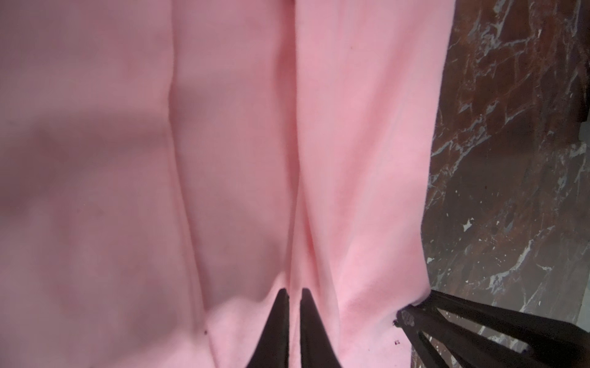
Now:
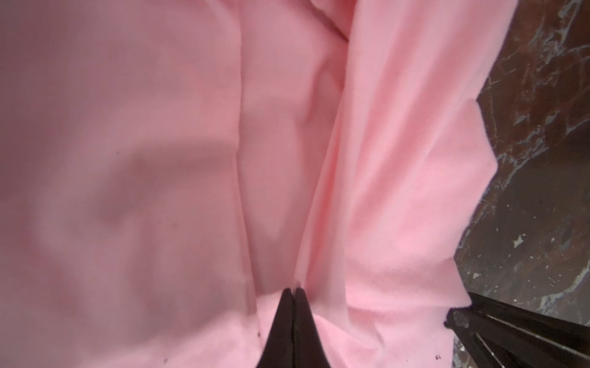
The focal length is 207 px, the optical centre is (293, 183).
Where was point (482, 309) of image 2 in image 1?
moved
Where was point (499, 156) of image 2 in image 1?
[446, 144]
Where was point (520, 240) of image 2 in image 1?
[469, 224]
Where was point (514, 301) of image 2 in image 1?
[466, 282]
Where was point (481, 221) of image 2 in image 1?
[432, 207]
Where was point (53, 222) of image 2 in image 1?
out of view
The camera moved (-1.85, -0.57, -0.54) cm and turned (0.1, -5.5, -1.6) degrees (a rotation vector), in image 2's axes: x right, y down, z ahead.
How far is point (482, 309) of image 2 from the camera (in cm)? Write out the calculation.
Same point in image 1: it moved, so can't triangulate
Depth by eye: about 13.4 cm
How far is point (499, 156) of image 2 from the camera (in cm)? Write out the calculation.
Same point in image 1: (446, 144)
Lens distortion: small
With the camera's turn undone = (446, 144) rotated by (-0.1, 5.5, 1.6) degrees = (480, 146)
Shift in x = 480 - 499 = -19 px
Pixels from centre = 480 - 293 = 187 px
Depth = (focal length * move right - pixels from centre * move ahead) / shift = (207 * (-1.85) - 187 * (-0.54)) / (-19) = (-382.95 - (-100.98)) / (-19) = -281.97 / (-19) = 14.8 cm
